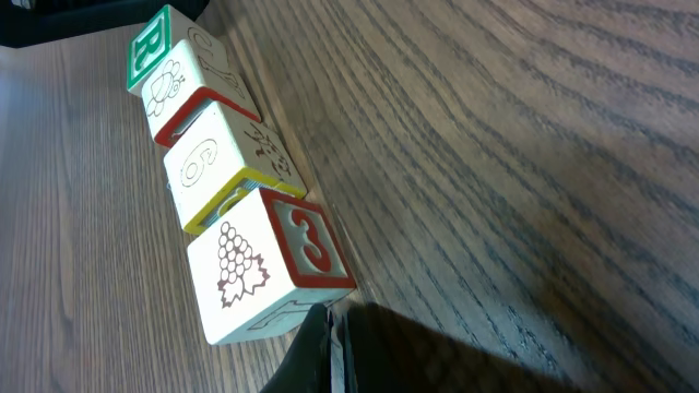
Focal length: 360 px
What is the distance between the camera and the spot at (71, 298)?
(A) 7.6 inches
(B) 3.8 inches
A
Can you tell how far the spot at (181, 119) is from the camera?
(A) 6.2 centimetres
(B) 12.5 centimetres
B
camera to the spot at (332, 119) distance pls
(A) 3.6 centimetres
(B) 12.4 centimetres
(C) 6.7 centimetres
B
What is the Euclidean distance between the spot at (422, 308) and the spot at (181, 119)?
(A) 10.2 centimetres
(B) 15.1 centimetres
A
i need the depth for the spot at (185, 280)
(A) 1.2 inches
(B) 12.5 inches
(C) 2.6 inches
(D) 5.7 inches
D
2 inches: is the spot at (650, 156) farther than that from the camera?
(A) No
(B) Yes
B
